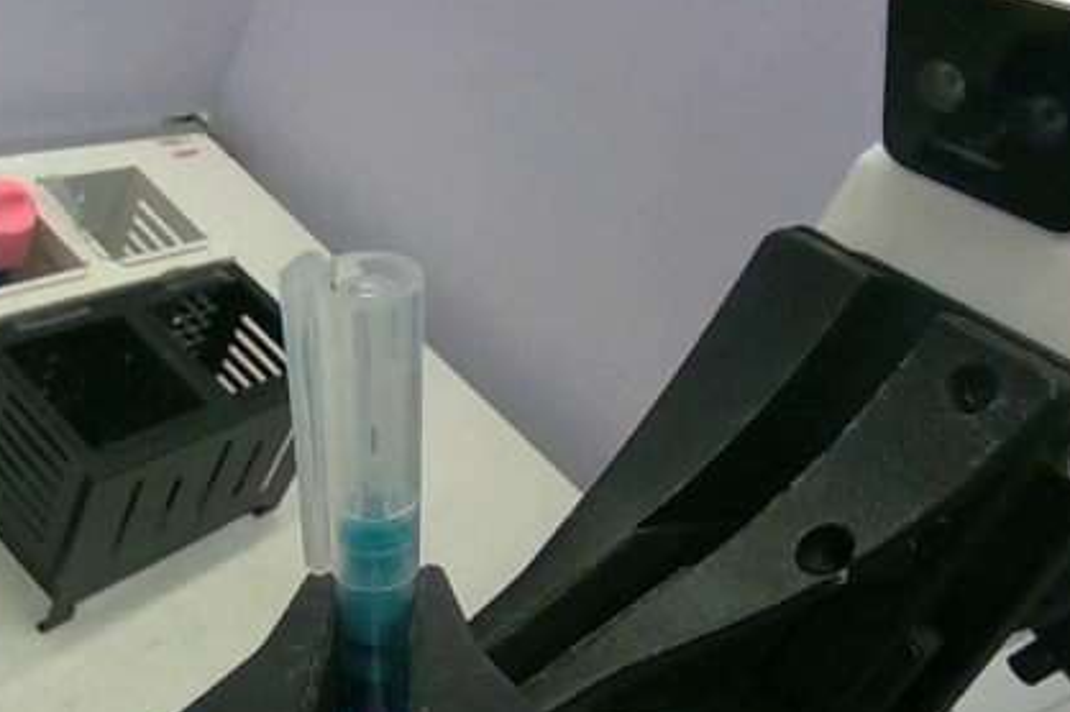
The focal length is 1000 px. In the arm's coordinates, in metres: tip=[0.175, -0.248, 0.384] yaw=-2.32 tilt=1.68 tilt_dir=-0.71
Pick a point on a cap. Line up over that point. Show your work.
Cap: at (357, 398)
Going straight down, the gripper lands: below the image
Gap right in the image ≈ -0.022 m
Gap up in the image ≈ -0.009 m, ignoring height (the point only appears above the landing spot because of the viewpoint)
Image right, in the arm's axes = (cos(yaw), sin(yaw)) = (cos(-2.32), sin(-2.32)) = (-0.681, -0.732)
Image up, in the arm's axes = (-sin(yaw), cos(yaw)) = (0.732, -0.681)
Move = gap right × image right + gap up × image up = -0.022 × (-0.681, -0.732) + (-0.009) × (0.732, -0.681) = (0.008, 0.022) m
Goal = tip + move = (0.175, -0.248) + (0.008, 0.022) = (0.183, -0.226) m
Distance to move = √(0.008² + 0.022²) = 0.023 m
Lined up before the move (within 0.02 m)? 0.023 ≥ 0.02, so no
